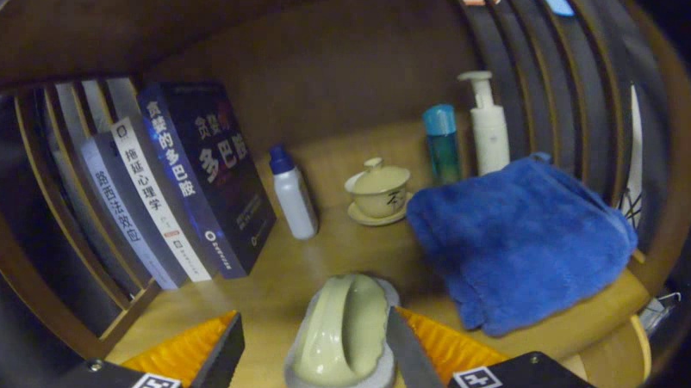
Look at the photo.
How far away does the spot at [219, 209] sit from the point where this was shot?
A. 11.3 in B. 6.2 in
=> A.
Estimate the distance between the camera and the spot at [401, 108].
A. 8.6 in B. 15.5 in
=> B.
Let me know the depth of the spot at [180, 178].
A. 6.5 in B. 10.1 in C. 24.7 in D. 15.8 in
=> B.
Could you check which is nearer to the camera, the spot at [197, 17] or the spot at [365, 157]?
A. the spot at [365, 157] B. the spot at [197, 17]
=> B.
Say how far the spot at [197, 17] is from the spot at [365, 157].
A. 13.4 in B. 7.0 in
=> A.
